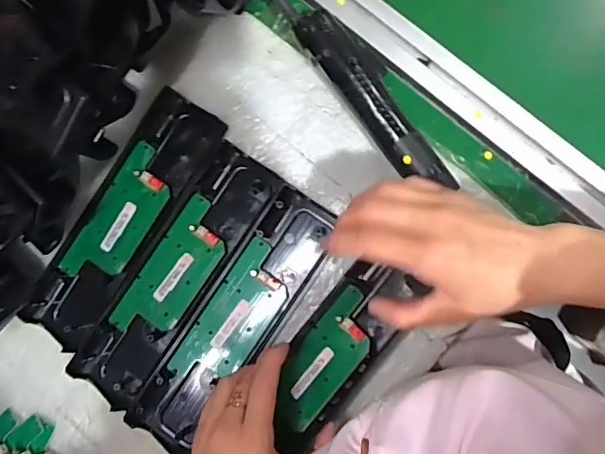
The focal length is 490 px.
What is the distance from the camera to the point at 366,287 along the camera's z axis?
0.42 metres

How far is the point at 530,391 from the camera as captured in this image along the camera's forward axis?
0.849 feet

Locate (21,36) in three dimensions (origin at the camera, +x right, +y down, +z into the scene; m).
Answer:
(-0.194, -0.131, 0.338)

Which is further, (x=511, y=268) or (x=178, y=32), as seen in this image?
(x=178, y=32)

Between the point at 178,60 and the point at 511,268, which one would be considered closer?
the point at 511,268

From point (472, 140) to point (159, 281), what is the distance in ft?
1.01

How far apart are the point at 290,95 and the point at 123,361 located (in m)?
0.29

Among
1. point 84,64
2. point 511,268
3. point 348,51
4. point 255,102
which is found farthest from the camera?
point 255,102

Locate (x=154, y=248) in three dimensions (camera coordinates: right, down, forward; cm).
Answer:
(-13.4, 1.9, 44.9)

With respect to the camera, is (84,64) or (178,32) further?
(178,32)

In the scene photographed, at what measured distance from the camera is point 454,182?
40.9 centimetres

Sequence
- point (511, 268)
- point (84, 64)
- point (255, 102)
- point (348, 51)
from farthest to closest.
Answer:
point (255, 102)
point (348, 51)
point (84, 64)
point (511, 268)

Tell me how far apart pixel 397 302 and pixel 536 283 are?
0.09 m

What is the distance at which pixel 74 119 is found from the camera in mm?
369

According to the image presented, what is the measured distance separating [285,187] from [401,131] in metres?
0.11

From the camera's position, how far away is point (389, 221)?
31.7 cm

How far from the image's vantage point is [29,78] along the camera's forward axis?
32.9 cm

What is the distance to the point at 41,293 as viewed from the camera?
1.484 feet

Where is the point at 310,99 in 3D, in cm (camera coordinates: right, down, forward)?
(0.8, -11.7, 45.1)

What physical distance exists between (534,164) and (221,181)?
27.9cm

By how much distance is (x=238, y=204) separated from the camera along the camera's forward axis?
44.7 cm

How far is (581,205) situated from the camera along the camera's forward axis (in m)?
0.42

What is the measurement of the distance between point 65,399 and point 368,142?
0.36 meters
